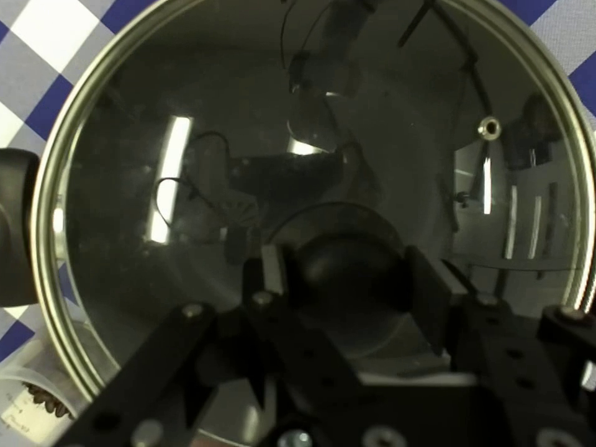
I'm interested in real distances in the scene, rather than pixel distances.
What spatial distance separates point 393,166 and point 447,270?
6.9cm

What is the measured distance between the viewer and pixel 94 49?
288 millimetres

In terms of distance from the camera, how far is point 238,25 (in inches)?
7.34

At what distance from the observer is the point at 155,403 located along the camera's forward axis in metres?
0.085

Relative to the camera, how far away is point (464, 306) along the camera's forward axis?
0.130m

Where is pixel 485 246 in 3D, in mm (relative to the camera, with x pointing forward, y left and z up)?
(215, -85, -10)

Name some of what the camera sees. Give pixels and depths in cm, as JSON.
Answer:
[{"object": "knob", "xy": [349, 279], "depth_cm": 15.4}]

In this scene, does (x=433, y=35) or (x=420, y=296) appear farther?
(x=433, y=35)

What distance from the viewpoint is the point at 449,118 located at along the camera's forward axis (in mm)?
206

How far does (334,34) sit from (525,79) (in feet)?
0.273

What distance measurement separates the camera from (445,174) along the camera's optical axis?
0.692ft

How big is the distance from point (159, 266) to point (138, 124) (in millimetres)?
64

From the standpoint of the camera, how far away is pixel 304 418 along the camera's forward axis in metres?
0.085

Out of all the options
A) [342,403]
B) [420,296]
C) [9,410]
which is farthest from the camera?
[9,410]

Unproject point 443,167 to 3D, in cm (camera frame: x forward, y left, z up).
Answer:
(21.0, -6.5, 2.5)

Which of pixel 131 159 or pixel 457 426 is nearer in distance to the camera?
pixel 457 426

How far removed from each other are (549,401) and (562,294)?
146 millimetres

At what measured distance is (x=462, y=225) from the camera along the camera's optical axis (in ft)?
0.703
